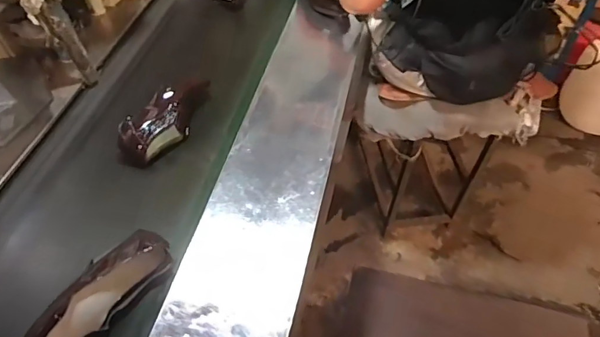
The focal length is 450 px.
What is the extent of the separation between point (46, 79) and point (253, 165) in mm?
1046

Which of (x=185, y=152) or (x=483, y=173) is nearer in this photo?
(x=185, y=152)

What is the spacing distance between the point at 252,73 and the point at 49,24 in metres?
0.637

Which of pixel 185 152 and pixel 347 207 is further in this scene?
pixel 347 207

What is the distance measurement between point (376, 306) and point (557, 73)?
168.3 centimetres

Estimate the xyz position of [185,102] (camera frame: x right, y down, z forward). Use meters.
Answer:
(-0.323, -0.185, 1.270)

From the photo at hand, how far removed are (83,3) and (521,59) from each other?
1.917m

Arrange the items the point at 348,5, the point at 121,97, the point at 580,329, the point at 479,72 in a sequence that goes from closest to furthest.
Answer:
the point at 479,72
the point at 348,5
the point at 121,97
the point at 580,329

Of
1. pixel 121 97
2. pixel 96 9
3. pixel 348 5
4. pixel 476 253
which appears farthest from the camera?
pixel 96 9

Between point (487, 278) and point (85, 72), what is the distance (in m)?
1.719

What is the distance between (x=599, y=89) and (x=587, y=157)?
374 mm

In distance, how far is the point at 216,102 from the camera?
1.301m

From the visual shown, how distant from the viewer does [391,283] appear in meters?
1.779

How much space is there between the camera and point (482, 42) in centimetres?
106.4

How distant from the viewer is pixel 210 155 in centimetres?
116.1

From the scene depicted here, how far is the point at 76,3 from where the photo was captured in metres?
2.069

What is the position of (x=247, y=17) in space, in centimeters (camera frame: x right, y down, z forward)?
(-19.4, -56.1, 169.3)

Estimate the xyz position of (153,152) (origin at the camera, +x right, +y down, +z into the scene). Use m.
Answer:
(-0.382, -0.043, 1.174)

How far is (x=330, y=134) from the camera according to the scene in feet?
3.464

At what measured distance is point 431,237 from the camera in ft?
6.340

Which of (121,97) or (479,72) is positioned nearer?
(479,72)

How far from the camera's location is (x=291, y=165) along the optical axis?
1.030m

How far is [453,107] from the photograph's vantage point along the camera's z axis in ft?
4.113
